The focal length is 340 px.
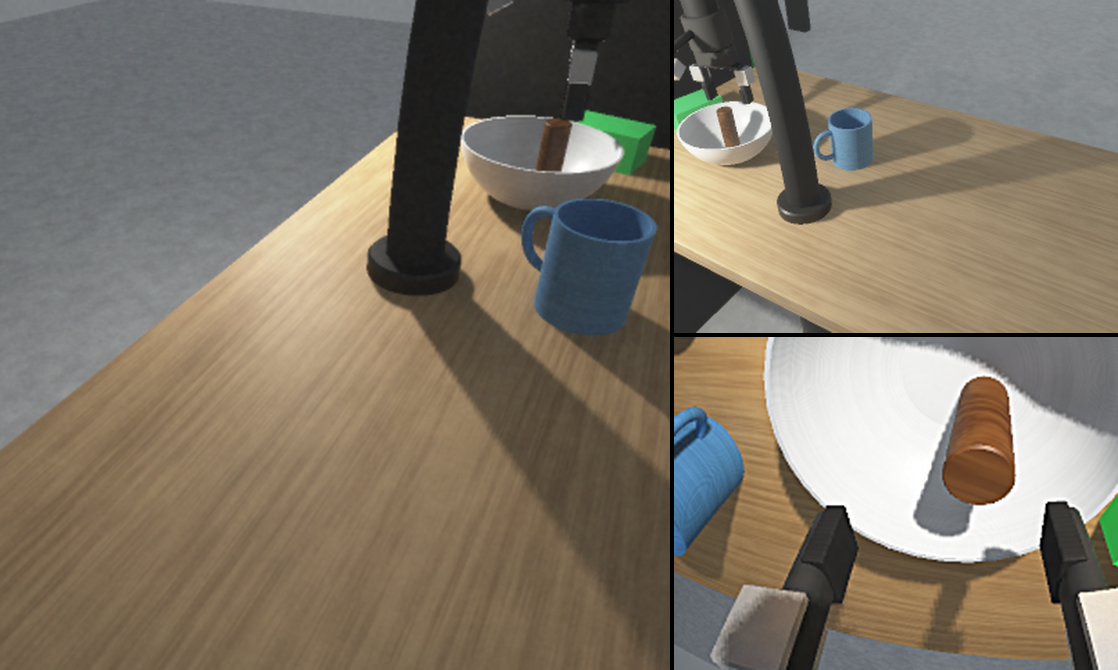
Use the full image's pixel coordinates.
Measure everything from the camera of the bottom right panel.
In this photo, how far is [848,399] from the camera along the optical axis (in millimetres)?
192

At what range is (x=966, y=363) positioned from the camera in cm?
17.8

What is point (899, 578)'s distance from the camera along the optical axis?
1.074ft

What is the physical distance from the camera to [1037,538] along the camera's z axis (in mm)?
173

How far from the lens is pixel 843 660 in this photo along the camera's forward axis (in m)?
2.447
